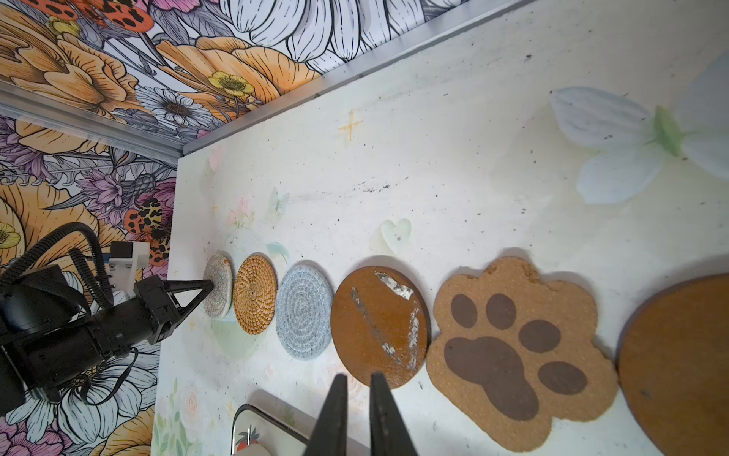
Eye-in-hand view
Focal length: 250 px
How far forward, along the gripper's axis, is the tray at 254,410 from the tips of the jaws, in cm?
14.6 centimeters
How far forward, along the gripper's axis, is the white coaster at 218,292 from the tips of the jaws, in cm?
28.6 centimeters
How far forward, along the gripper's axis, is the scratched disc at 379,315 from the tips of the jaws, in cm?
12.8 centimeters
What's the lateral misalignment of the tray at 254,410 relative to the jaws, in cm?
left: 13.2 centimeters
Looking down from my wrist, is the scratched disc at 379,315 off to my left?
no
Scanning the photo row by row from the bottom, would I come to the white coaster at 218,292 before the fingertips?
no
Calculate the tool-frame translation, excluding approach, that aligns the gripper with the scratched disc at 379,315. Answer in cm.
right: 2.3 centimeters, down: 8.4 centimeters
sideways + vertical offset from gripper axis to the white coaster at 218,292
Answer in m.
left: 0.227 meters, down: 0.175 meters
